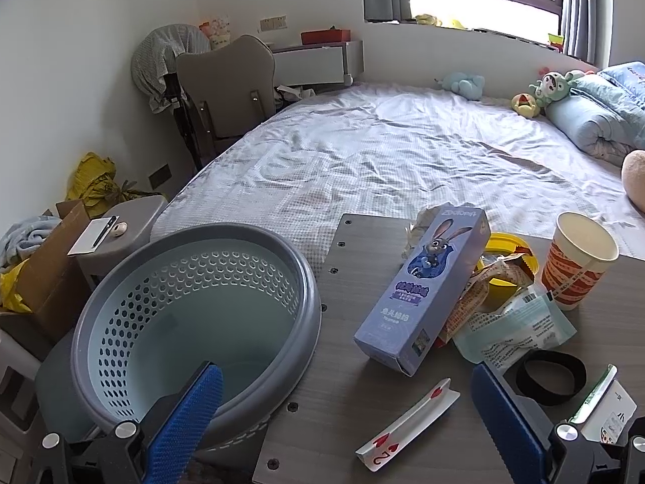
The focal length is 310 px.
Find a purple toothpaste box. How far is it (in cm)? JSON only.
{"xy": [399, 332], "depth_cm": 20.4}
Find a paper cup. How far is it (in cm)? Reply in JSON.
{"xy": [580, 255], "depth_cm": 20.6}
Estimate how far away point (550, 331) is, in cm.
21.4
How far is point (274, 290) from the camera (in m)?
0.361
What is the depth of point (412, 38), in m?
1.248
